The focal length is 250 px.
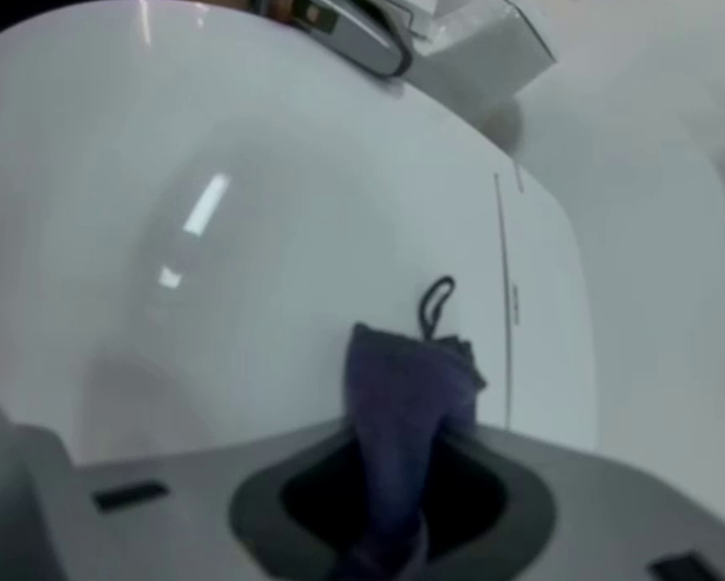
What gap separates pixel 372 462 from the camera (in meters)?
0.074

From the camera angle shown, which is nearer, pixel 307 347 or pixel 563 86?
pixel 307 347

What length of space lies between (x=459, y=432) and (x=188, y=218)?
5.28 inches

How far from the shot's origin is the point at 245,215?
0.107 meters

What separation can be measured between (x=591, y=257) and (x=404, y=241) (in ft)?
1.568

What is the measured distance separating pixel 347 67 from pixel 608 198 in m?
0.544

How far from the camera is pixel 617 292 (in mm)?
313

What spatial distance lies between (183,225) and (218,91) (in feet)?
0.281

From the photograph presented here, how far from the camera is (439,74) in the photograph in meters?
0.473

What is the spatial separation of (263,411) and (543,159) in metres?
0.773

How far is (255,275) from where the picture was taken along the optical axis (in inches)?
4.07

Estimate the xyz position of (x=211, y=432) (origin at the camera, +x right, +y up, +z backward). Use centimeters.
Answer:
(-5.8, -5.3, -8.2)

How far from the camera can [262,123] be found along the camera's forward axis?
120 mm

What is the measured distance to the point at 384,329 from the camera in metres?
0.122

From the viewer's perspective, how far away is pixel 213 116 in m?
0.109

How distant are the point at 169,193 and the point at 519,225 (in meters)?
0.256

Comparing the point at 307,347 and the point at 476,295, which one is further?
the point at 476,295

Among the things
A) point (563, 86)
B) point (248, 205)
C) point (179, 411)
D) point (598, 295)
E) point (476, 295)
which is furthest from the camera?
point (563, 86)

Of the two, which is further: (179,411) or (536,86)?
(536,86)

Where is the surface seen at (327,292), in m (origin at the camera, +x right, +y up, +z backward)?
(-0.016, -0.001, -0.115)

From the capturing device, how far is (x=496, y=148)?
23.0cm

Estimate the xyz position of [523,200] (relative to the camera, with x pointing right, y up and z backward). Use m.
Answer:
(0.165, 0.096, -0.224)

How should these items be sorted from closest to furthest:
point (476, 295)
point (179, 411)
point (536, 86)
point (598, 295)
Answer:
point (179, 411) < point (476, 295) < point (598, 295) < point (536, 86)
